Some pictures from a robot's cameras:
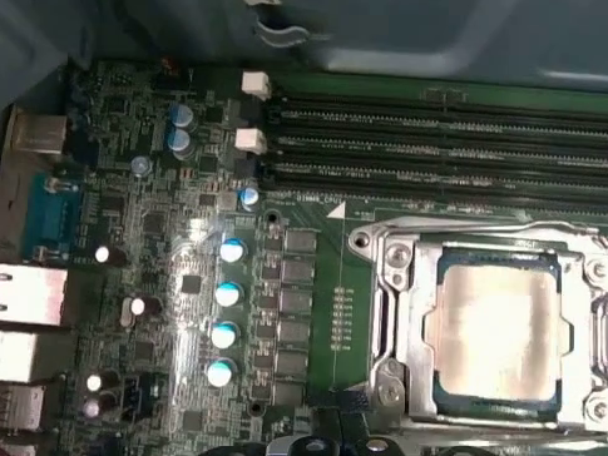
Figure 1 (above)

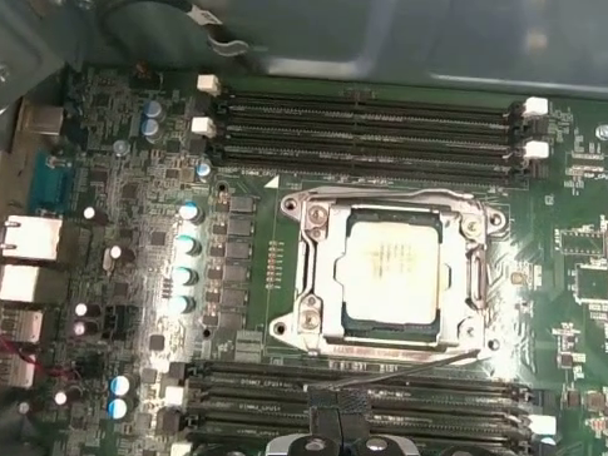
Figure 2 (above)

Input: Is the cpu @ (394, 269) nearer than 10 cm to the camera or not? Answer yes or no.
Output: No
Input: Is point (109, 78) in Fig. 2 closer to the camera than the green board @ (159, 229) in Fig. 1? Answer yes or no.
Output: No
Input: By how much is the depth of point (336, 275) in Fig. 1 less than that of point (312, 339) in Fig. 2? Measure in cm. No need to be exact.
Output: 4 cm
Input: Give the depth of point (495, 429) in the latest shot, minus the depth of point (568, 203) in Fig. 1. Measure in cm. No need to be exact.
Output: 3 cm
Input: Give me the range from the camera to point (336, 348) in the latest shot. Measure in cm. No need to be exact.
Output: 22 cm
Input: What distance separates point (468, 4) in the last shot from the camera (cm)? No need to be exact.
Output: 18 cm
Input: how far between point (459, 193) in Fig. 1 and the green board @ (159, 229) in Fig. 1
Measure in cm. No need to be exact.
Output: 11 cm
